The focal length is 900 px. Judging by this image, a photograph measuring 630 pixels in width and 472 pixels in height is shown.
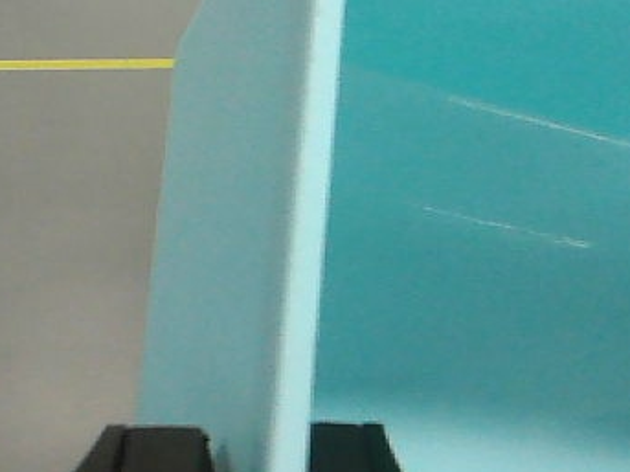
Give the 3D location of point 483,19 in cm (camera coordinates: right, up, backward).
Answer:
(4.0, 5.2, -22.3)

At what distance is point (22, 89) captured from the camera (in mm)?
2269

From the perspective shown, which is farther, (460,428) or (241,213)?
(460,428)

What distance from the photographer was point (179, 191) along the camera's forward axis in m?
0.208

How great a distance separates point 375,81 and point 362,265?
5.3 centimetres

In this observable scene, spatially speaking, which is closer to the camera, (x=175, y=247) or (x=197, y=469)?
(x=197, y=469)

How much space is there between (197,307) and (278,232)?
2.10 inches

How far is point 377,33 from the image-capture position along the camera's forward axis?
22.4cm

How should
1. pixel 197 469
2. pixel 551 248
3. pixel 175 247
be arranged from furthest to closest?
pixel 551 248, pixel 175 247, pixel 197 469

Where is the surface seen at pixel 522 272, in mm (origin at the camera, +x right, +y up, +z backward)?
(51, -9, -234)

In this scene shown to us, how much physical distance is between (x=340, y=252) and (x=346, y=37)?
0.187 feet

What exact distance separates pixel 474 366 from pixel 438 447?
0.020m

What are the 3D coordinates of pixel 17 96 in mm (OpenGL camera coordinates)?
(-749, 352, -2235)

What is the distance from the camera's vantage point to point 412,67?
24.2cm

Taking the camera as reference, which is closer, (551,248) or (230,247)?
(230,247)

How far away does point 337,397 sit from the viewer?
0.236 meters

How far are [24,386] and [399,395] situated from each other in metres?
1.387

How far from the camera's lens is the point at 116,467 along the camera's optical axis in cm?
10.5

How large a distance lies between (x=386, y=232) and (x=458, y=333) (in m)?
0.030

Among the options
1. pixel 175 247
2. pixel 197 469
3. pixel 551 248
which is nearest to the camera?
pixel 197 469

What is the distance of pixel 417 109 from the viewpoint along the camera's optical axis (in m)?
0.248

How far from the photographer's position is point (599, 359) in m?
0.242

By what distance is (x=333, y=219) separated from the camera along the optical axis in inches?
9.98
